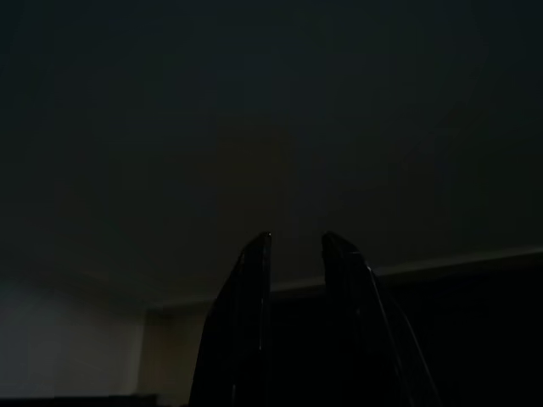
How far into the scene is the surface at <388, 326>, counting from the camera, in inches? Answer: Around 2.8 in.
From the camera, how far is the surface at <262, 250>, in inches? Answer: Its depth is about 3.7 in.
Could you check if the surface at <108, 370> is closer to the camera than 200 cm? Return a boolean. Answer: true
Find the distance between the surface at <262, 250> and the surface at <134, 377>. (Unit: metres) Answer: About 0.881 m apart.
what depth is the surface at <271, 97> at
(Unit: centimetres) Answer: About 29.1 cm.
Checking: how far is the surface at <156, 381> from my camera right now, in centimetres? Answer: The camera is 85.0 cm from the surface at <156, 381>.
